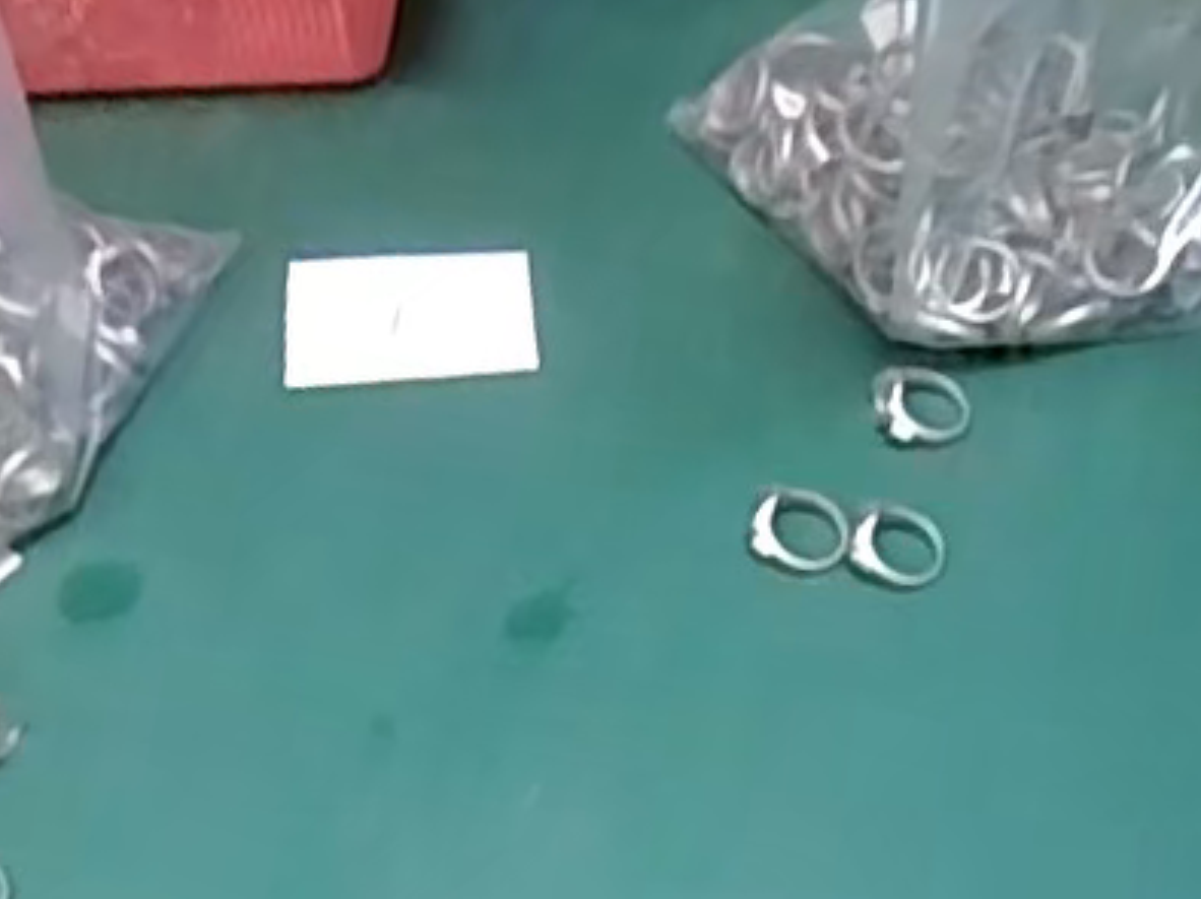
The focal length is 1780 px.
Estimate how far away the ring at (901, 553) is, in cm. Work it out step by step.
Edges: (845, 550), (946, 550)
Actual size ≈ 2.7 cm
Size in pixels = 946 - 845 = 101 px
Depth = focal length * actual size / size in pixels = 1780 * 2.7 / 101 = 47.6 cm
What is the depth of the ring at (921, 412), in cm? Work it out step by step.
Edges: (872, 407), (971, 407)
Actual size ≈ 2.9 cm
Size in pixels = 971 - 872 = 99 px
Depth = focal length * actual size / size in pixels = 1780 * 2.9 / 99 = 52.1 cm
